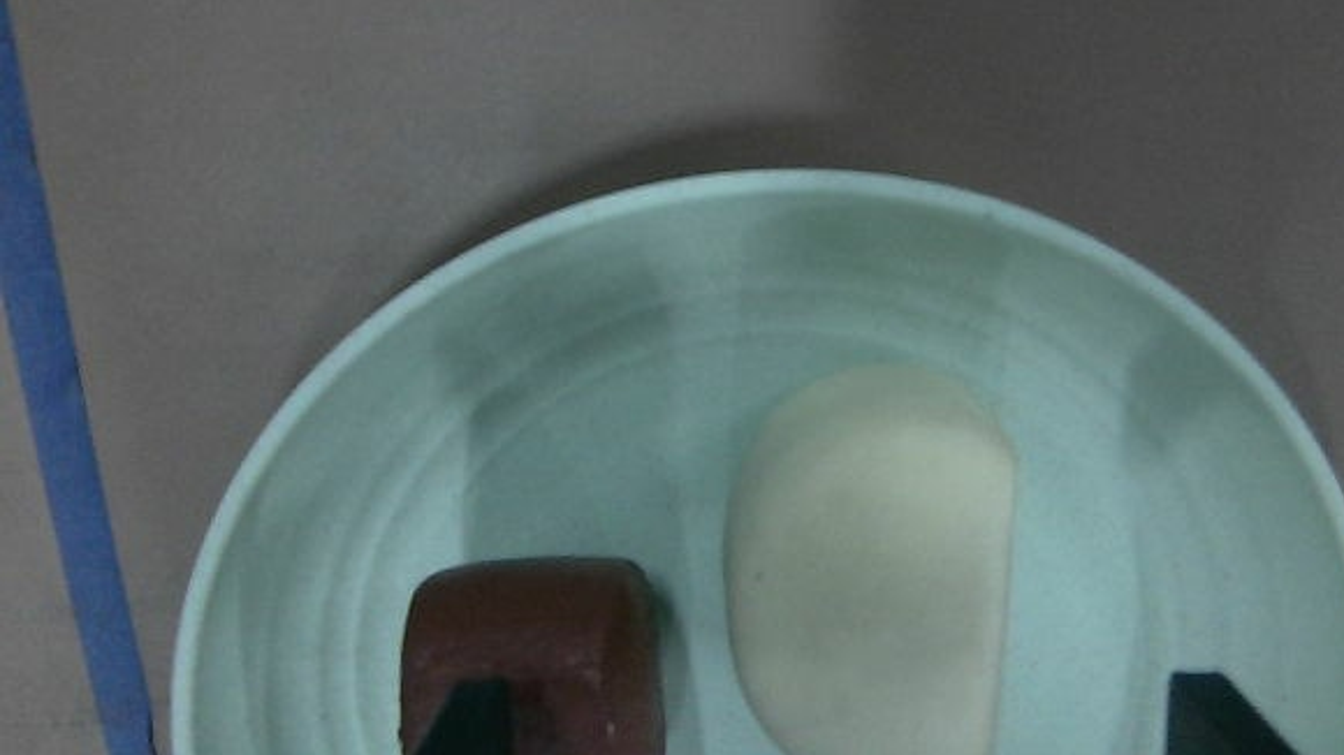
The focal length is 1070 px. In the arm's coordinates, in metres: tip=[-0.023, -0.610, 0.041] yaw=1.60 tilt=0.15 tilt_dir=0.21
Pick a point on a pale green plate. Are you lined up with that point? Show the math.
Pale green plate: pixel (559, 394)
Where the gripper would land: (830, 700)
Gap right in the picture ≈ -0.043 m
Gap up in the picture ≈ 0.038 m
Picture right, in the arm's axes = (cos(yaw), sin(yaw)) = (cos(1.60), sin(1.60)) = (-0.029, 1.000)
Picture up, in the arm's axes = (-sin(yaw), cos(yaw)) = (-1.000, -0.029)
Move = gap right × picture right + gap up × picture up = -0.043 × (-0.029, 1.000) + 0.038 × (-1.000, -0.029) = (-0.037, -0.044) m
Goal = tip + move = (-0.023, -0.610) + (-0.037, -0.044) = (-0.060, -0.654) m
Distance to move = √((-0.037)² + (-0.044)²) = 0.057 m
Lined up (within 0.02 m)? 0.057 ≥ 0.02, so no
